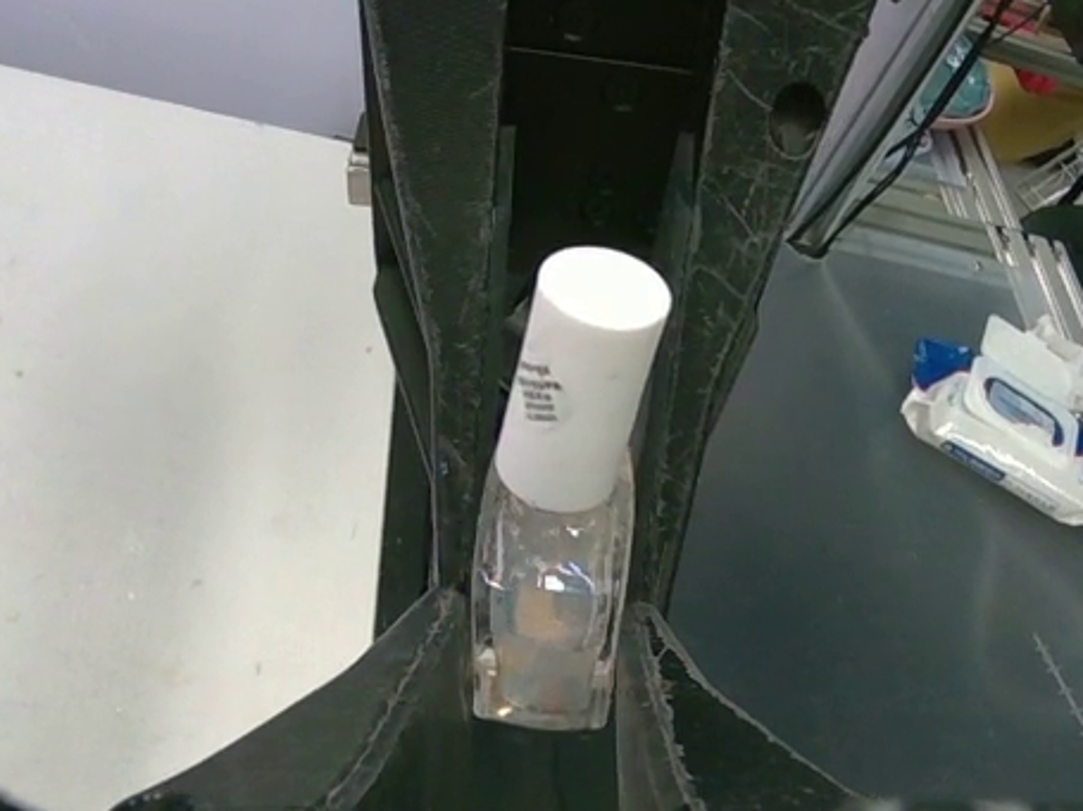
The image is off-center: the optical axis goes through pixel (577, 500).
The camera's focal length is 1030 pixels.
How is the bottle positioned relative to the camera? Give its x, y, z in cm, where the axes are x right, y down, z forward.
(-0.2, -0.2, 12.8)
